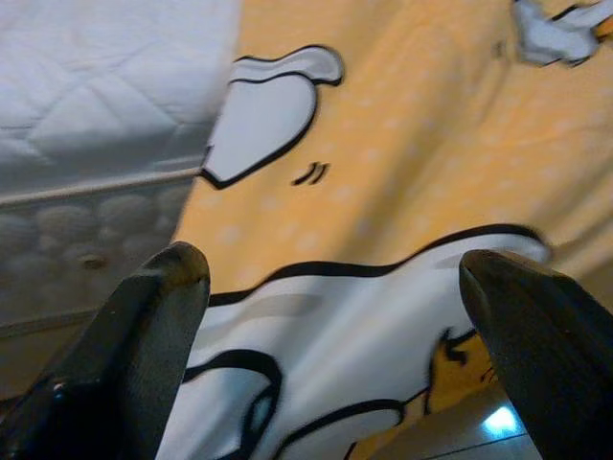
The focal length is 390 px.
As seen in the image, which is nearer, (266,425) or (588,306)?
(588,306)

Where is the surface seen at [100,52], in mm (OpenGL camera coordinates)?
(-230, 196, -423)

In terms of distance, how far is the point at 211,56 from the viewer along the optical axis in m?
0.411

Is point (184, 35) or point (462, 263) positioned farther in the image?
point (184, 35)

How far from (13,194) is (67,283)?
161 millimetres

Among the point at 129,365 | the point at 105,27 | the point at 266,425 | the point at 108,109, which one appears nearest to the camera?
the point at 129,365

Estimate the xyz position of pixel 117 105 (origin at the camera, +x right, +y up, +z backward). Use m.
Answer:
(-0.196, 0.126, -0.393)

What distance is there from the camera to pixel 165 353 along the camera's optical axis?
0.074 meters

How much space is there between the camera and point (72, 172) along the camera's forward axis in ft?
1.331

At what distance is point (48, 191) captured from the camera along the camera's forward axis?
0.410 meters

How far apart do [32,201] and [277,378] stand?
1.294ft

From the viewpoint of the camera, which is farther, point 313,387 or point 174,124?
point 174,124

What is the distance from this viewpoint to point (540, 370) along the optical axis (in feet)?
0.240

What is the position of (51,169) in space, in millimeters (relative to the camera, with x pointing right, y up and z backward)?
(-262, 61, -391)

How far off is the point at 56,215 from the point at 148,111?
16.2 centimetres

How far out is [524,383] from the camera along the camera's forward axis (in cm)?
7.9

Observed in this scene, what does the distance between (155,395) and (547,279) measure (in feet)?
0.255

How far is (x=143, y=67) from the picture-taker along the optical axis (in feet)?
1.337

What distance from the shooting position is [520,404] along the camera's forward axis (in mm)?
81

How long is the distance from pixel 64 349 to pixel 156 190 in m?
0.395

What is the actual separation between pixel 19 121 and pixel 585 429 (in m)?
0.490

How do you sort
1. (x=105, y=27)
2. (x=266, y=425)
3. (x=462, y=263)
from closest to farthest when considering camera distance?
1. (x=462, y=263)
2. (x=266, y=425)
3. (x=105, y=27)

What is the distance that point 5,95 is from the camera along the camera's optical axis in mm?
394
